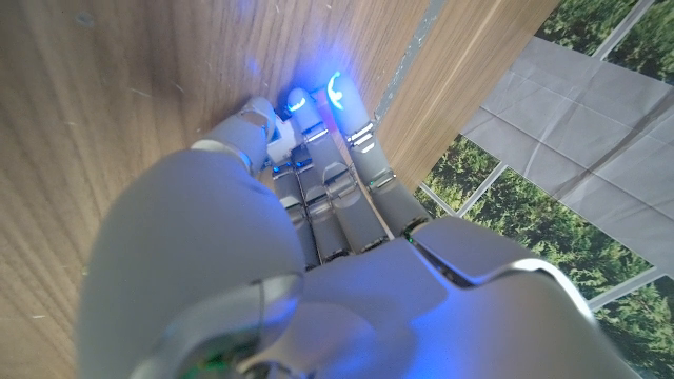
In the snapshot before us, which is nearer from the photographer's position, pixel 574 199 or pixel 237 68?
pixel 237 68

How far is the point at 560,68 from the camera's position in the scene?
11.01 inches

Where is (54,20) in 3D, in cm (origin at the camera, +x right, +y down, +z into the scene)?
(-7.1, -4.1, 6.1)

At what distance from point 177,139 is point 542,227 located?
1.525 feet

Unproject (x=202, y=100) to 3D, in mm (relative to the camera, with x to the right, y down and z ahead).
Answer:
(-50, -33, 91)

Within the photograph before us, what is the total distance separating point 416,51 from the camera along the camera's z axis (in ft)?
0.448

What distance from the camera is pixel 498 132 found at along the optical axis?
30.1 centimetres

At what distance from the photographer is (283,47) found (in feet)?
0.313

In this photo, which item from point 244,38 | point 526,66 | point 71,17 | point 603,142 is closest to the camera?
point 71,17

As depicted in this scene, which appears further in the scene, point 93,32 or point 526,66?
point 526,66

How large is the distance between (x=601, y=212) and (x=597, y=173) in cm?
4.7

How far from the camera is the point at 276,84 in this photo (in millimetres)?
103

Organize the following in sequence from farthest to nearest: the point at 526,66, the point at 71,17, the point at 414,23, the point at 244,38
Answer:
the point at 526,66 > the point at 414,23 > the point at 244,38 > the point at 71,17

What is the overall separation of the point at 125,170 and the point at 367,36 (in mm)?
116

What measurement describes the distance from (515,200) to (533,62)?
8.50 inches

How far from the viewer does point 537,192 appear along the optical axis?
0.356 meters

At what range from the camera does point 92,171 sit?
85mm

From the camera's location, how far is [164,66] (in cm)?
7.8

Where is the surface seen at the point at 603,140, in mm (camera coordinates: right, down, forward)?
(350, -64, 303)

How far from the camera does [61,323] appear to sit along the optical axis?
118mm

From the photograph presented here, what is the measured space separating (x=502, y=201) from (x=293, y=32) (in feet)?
1.402

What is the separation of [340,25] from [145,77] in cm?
7.7

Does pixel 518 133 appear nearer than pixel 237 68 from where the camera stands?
No
